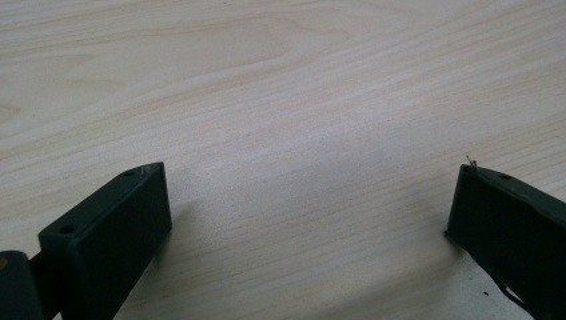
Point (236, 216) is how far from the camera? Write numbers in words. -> ten centimetres
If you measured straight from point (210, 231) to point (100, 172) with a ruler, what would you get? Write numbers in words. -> five centimetres
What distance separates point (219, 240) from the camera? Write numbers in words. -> ten centimetres
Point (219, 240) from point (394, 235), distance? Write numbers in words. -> six centimetres
